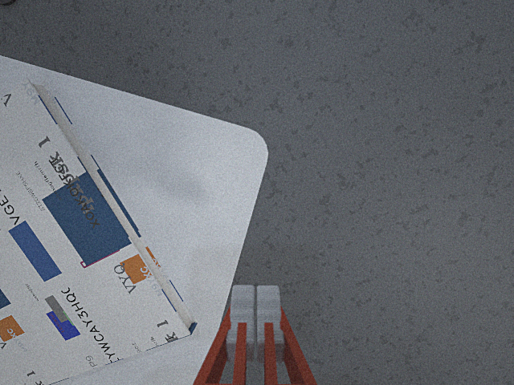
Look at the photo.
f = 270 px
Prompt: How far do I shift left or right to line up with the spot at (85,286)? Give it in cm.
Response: 10.0 centimetres to the left, roughly.

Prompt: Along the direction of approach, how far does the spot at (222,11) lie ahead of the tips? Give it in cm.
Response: 6.4 centimetres from the fingertips.

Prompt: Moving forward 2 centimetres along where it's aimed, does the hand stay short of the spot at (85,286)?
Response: Yes

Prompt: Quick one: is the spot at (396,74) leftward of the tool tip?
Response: No

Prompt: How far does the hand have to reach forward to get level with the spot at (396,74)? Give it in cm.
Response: About 4.8 centimetres, forward only.

